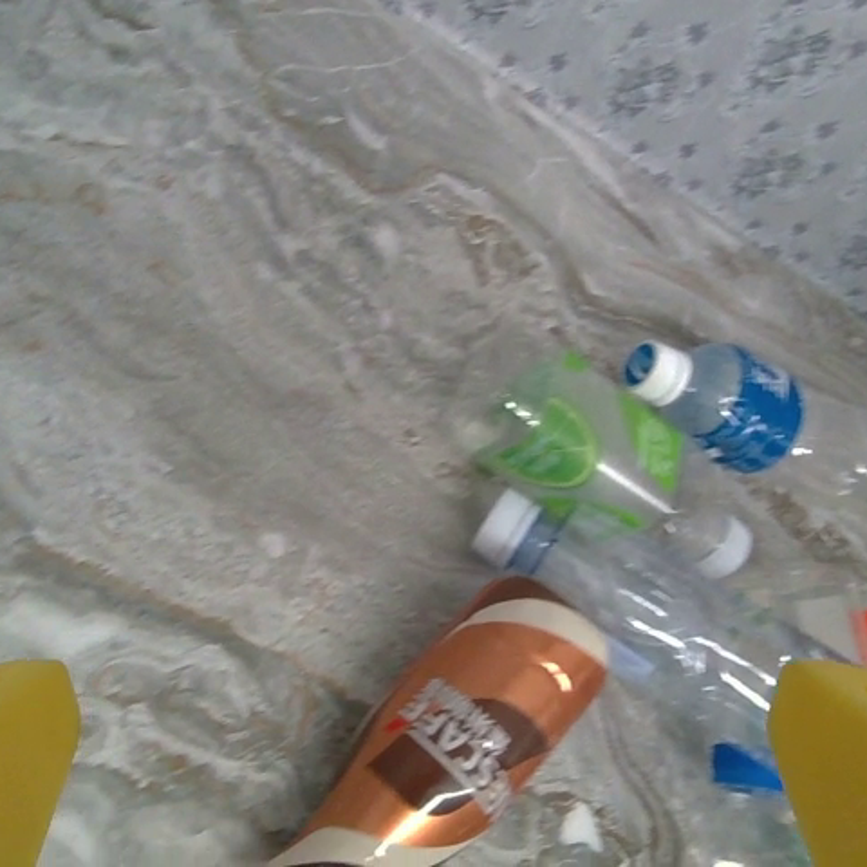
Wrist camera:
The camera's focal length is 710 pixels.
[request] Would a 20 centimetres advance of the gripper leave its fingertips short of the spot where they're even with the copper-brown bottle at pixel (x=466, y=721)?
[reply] Nope.
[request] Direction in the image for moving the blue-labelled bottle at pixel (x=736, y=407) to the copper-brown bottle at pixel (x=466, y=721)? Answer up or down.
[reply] Down.
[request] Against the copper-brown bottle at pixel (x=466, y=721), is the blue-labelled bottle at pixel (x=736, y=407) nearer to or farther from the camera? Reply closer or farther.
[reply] Farther.
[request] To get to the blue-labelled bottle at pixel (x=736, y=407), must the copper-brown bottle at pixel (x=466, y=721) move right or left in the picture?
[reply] Right.
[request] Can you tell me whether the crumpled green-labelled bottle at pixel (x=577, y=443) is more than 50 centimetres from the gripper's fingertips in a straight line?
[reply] Nope.
